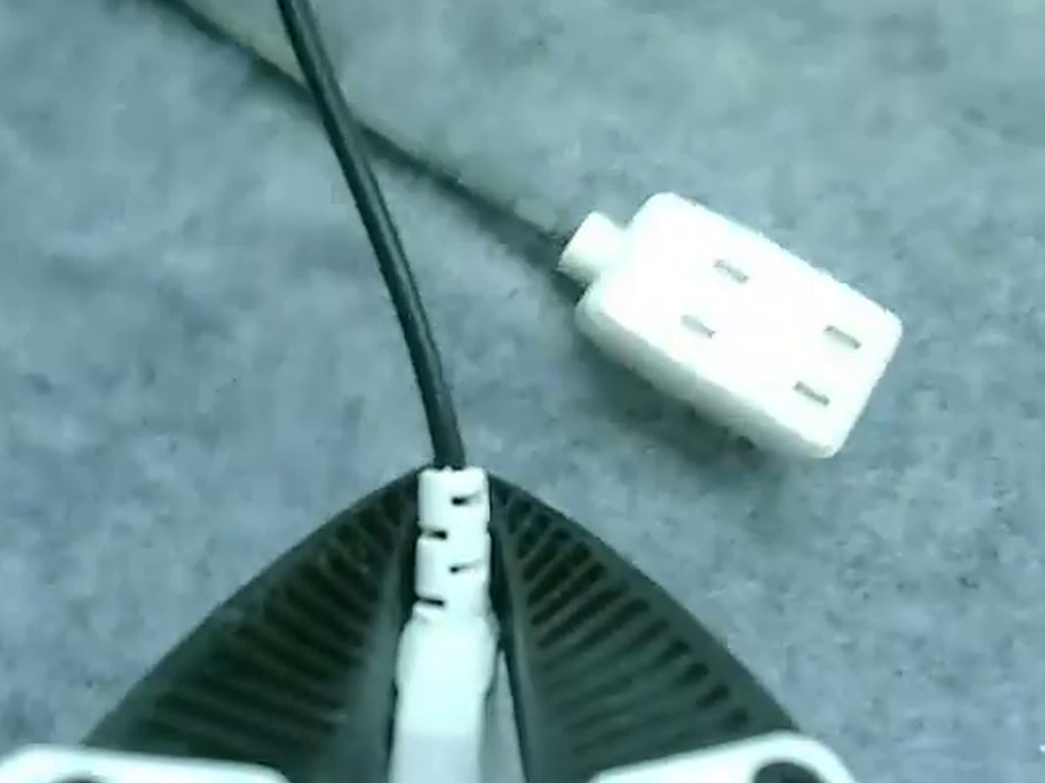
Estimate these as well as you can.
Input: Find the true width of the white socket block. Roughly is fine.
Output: 32 mm
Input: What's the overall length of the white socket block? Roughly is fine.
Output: 57 mm
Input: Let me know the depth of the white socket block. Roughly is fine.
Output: 150 mm
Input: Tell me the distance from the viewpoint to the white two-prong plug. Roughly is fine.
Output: 112 mm
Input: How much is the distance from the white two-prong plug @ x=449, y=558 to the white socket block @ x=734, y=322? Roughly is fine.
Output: 66 mm
